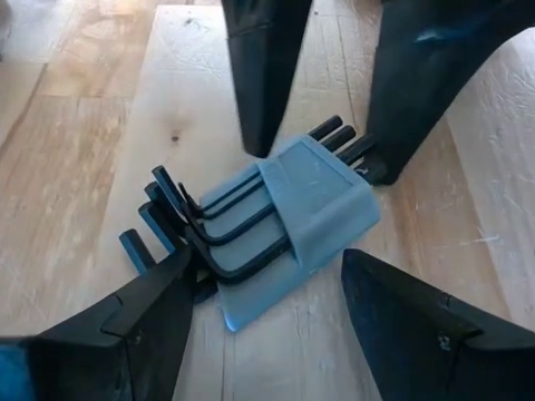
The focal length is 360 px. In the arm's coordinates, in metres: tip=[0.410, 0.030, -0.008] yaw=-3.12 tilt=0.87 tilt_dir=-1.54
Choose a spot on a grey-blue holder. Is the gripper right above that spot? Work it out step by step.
Grey-blue holder: pixel (311, 207)
Spot straight below the gripper: (274, 266)
Error right in the image: about 0.010 m
Error up in the image: about 0.012 m
Image right, in the arm's axes = (cos(yaw), sin(yaw)) = (cos(-3.12), sin(-3.12)) = (-1.000, -0.022)
Image up, in the arm's axes = (-sin(yaw), cos(yaw)) = (0.022, -1.000)
Move = error right * image right + error up * image up = 0.010 * (-1.000, -0.022) + 0.012 * (0.022, -1.000) = (-0.010, -0.012) m
Target = tip + move = (0.410, 0.030) + (-0.010, -0.012) = (0.400, 0.018) m
Distance to move = sqrt((-0.010)^2 + (-0.012)^2) = 0.016 m
Lined up (within 0.02 m)? 0.016 < 0.02, so yes
